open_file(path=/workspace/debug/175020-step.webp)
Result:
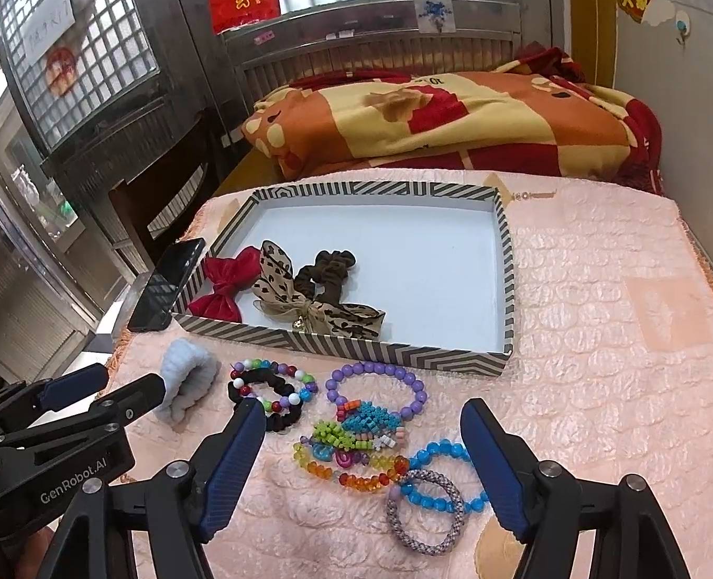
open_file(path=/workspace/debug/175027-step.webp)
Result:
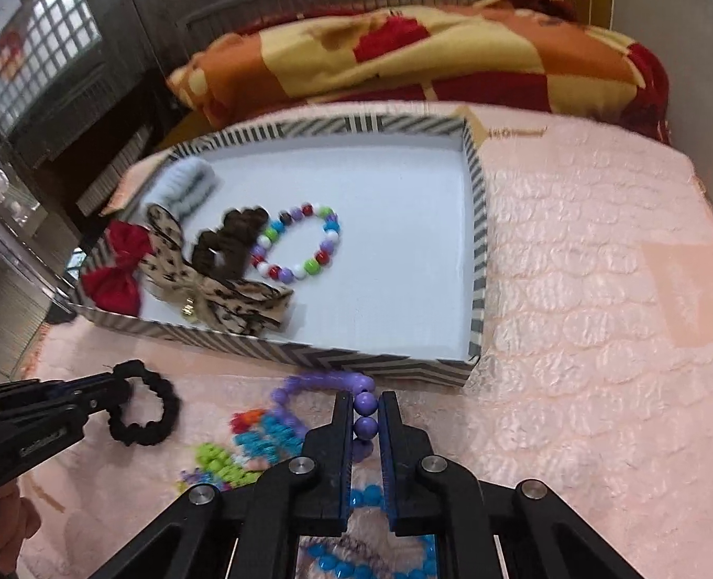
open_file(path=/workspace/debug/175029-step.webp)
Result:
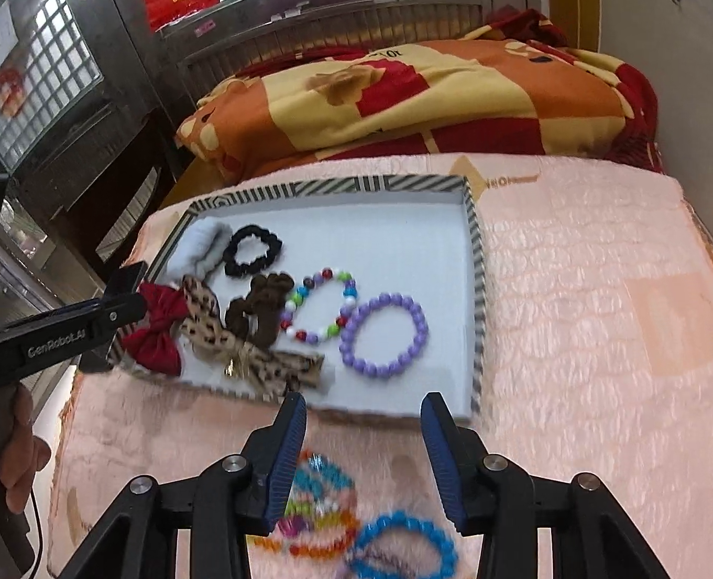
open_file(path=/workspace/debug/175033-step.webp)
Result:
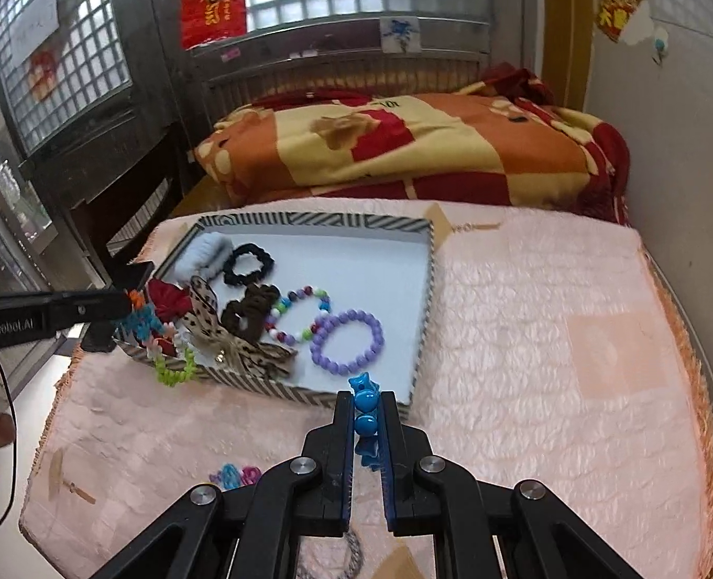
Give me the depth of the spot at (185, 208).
55.0 cm

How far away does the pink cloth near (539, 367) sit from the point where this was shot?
25.7 cm

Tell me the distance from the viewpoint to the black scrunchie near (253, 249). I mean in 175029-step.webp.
33.0 cm

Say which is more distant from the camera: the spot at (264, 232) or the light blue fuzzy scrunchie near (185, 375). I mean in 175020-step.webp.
the spot at (264, 232)

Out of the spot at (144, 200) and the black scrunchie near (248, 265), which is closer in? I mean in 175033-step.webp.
the black scrunchie near (248, 265)

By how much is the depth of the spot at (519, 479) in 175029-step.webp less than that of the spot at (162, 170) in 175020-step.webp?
43.2 cm

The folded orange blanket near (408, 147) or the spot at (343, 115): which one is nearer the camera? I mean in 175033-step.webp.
the folded orange blanket near (408, 147)

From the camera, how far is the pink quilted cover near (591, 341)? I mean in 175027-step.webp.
15.8 cm

